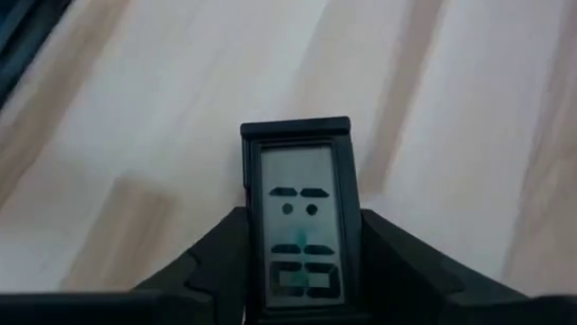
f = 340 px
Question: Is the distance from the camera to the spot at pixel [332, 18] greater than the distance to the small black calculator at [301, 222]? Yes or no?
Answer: yes

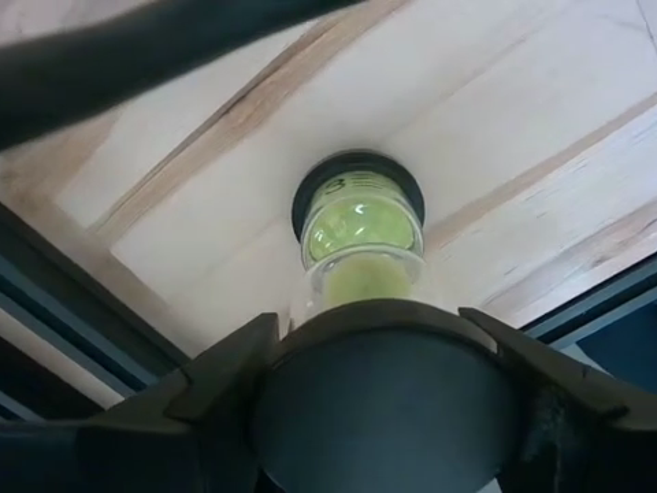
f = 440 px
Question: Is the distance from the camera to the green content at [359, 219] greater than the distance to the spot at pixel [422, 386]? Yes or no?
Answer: yes

